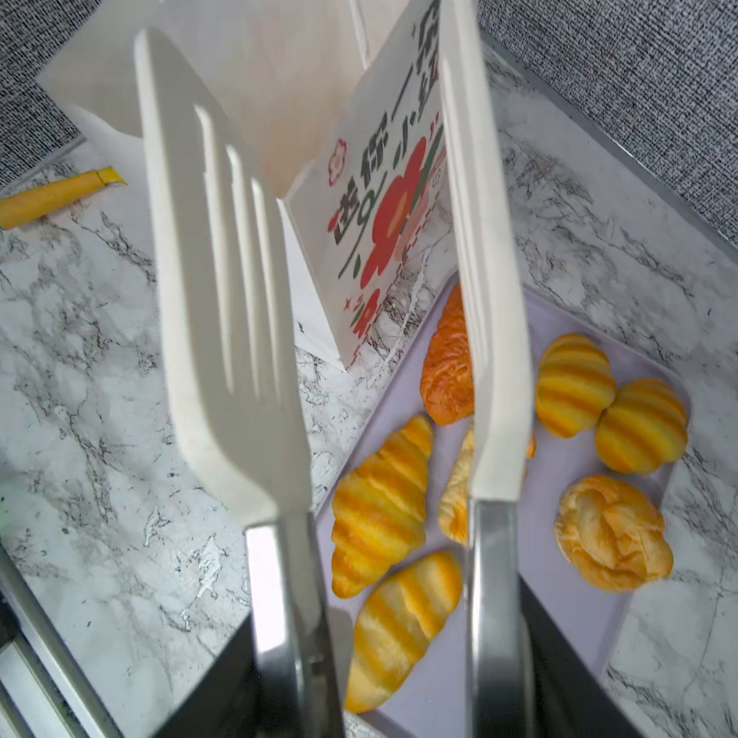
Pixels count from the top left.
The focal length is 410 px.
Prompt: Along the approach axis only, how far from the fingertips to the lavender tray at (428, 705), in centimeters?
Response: 12 cm

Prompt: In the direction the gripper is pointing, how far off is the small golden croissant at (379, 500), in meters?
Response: 0.19 m

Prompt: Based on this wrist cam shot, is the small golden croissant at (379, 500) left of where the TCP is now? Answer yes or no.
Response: yes

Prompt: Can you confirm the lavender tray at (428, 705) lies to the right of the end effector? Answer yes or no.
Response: yes

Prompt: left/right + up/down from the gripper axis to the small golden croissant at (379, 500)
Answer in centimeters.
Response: 1 cm left, 16 cm down

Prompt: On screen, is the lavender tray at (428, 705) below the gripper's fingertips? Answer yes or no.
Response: yes

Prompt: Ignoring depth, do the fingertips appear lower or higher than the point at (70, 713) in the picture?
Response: higher

